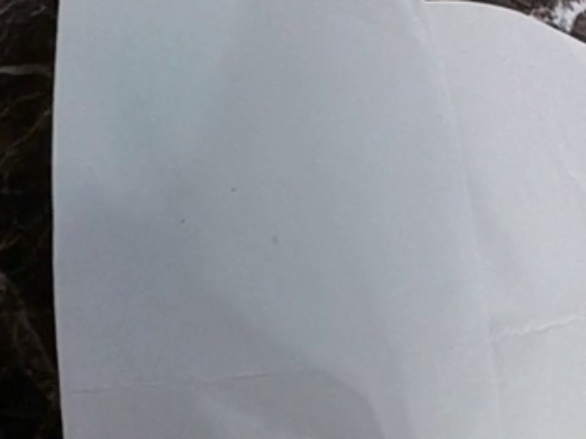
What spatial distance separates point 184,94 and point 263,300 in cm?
4.4

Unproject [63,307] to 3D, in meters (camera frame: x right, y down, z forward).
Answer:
(-0.042, 0.016, 0.100)

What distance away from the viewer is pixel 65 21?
0.101 meters

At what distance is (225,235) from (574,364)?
12.8 centimetres

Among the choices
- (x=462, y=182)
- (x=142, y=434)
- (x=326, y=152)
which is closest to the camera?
(x=142, y=434)

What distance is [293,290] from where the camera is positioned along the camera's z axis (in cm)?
12.1

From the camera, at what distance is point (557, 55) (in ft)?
0.563

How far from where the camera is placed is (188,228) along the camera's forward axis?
0.365 feet

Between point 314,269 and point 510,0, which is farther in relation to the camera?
point 510,0

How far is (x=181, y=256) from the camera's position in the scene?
0.363 ft

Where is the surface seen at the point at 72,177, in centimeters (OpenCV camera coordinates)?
(-4.0, -0.8, 10.2)

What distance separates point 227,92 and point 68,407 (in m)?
0.069

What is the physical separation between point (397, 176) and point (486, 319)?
48mm

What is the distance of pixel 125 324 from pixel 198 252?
2.0 centimetres

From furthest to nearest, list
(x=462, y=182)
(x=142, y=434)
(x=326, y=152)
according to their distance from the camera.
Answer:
(x=462, y=182) > (x=326, y=152) > (x=142, y=434)

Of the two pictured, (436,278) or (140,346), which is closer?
(140,346)

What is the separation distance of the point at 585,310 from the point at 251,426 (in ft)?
0.396

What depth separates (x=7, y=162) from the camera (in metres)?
0.097

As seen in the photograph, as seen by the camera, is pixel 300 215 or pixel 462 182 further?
pixel 462 182

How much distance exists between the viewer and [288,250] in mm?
121

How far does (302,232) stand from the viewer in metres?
0.123

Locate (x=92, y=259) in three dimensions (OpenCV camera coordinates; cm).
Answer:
(-3.7, 0.7, 10.3)

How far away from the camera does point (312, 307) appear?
0.405 feet
